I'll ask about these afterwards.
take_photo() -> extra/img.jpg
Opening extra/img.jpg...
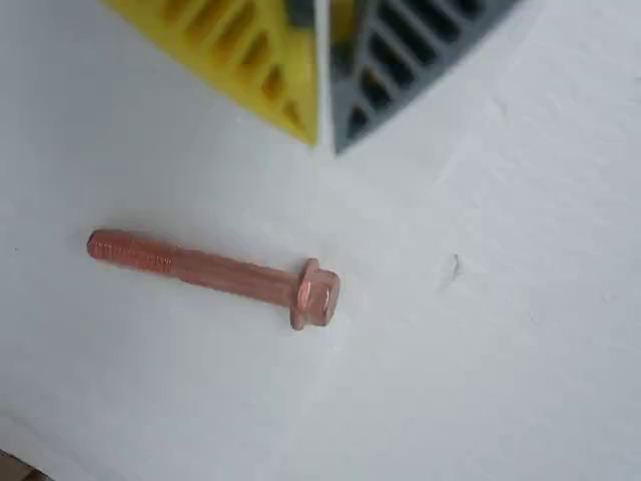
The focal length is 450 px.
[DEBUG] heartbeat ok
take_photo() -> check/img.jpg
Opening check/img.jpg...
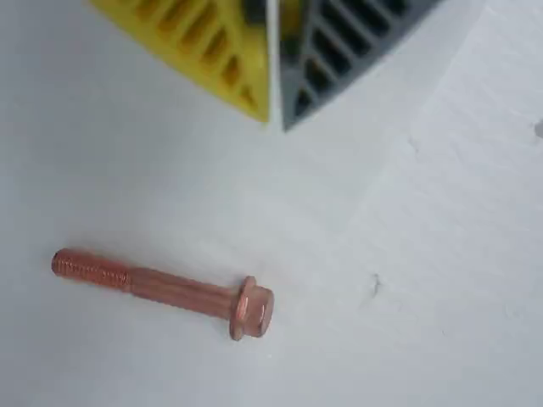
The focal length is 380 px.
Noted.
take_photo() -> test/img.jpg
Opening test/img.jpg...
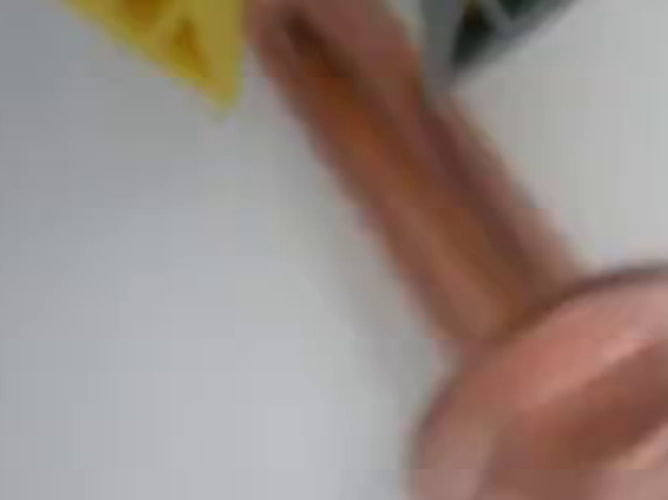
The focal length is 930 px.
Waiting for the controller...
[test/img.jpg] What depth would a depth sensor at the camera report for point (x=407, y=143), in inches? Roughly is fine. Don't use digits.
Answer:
five inches
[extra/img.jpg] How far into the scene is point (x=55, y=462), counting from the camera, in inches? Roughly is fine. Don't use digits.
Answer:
nine inches
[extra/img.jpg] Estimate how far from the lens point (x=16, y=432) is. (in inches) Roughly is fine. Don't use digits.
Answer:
nine inches
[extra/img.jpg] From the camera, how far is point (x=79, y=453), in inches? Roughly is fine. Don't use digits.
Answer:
nine inches
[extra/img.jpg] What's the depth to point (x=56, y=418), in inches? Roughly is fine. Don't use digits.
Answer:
nine inches
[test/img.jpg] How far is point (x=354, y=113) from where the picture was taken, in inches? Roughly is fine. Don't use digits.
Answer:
five inches
